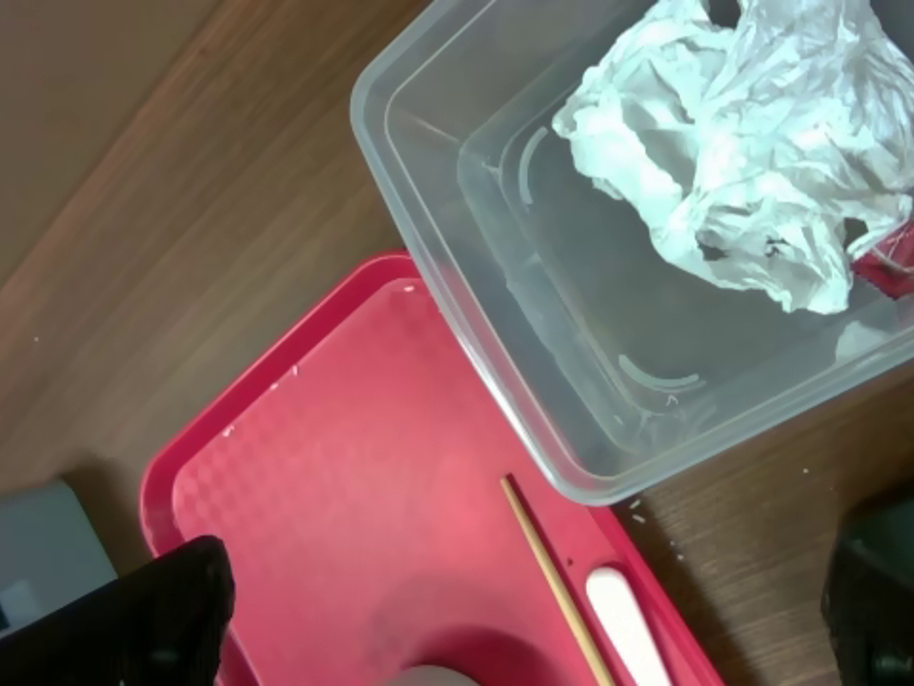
Prompt: How much more forward travel do the fingers need to be level with the red tray seen at [336, 467]? I need it in centimetres.
Response: 23.6cm from the fingertips.

Prompt: How much more forward travel do the fingers need to be level with the wooden stick seen at [568, 608]? I need it in centimetres.
Response: 16.2cm from the fingertips.

Prompt: In the wrist camera's image, what's the vertical gap between the wooden stick seen at [568, 608] and the gripper's pointing direction? I need it in centimetres.
Response: Around 18.8cm down, I think.

